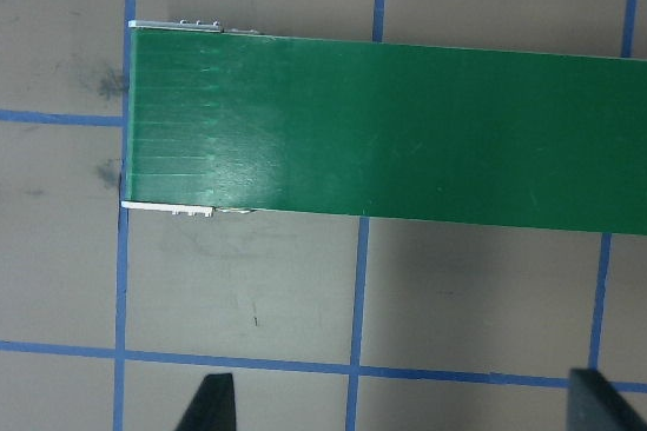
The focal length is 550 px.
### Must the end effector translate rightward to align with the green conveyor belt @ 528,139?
Yes

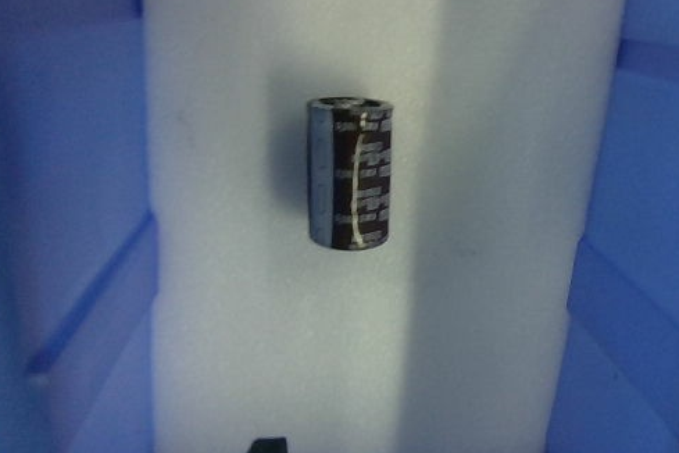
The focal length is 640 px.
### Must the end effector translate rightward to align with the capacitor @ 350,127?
No

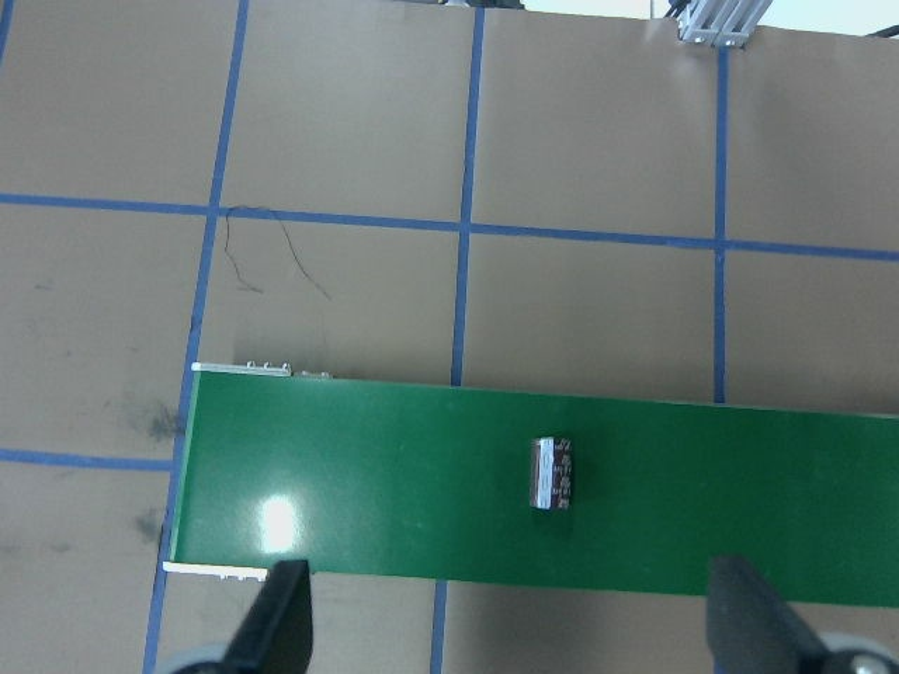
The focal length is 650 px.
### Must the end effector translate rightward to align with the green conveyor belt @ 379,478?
No

